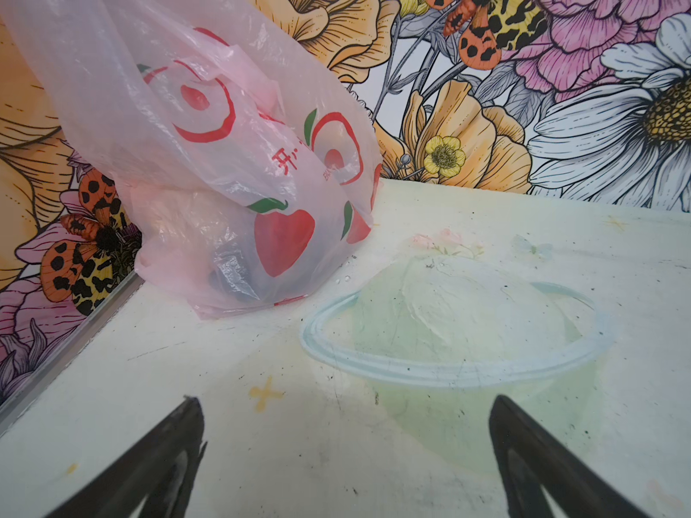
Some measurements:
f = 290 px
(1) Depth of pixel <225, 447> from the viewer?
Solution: 186 millimeters
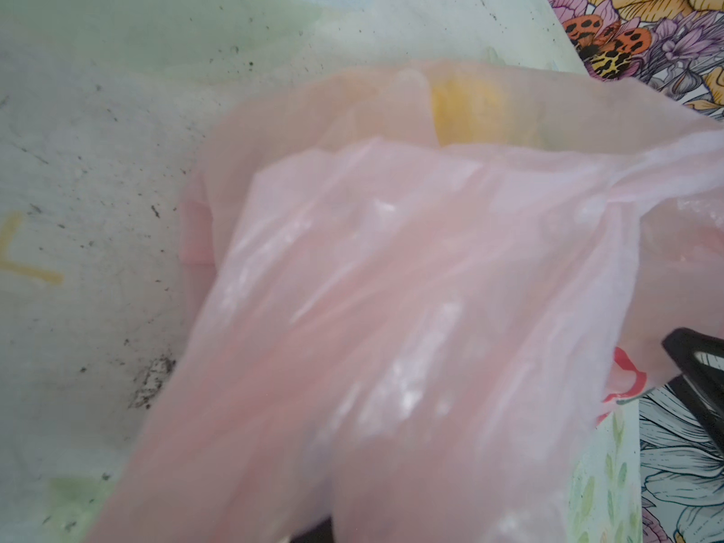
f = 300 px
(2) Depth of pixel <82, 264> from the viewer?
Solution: 102 millimeters
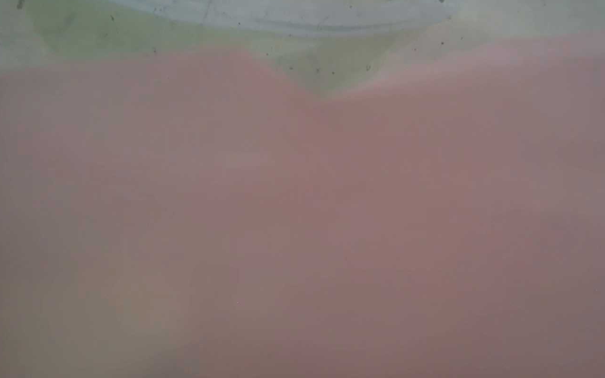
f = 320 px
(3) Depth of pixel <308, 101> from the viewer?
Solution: 163 millimeters
